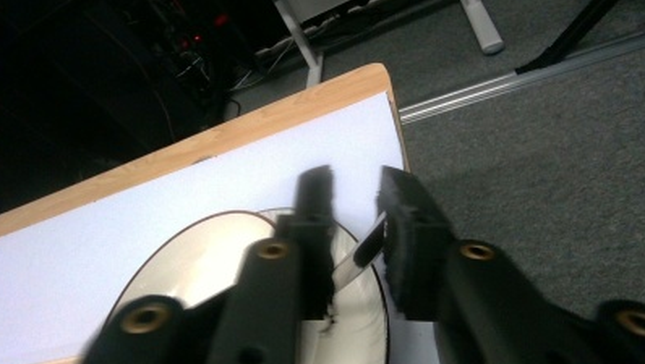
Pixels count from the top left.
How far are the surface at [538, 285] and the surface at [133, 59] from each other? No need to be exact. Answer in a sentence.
The Euclidean distance from the surface at [538, 285] to the surface at [133, 59] measures 149 cm.
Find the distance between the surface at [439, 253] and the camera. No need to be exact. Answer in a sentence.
From the viewpoint of this photo, the surface at [439, 253] is 8 cm away.
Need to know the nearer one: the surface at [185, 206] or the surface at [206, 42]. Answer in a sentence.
The surface at [185, 206] and the surface at [206, 42] differ in depth, and the closer of them is the surface at [185, 206].
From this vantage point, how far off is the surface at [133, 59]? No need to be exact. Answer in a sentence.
The surface at [133, 59] appears at a camera distance of 133 cm.
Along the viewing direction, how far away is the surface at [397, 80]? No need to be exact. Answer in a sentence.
Looking through the camera, the surface at [397, 80] is about 142 cm away.
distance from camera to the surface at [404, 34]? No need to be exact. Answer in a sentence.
The camera's distance to the surface at [404, 34] comes out to 162 cm.
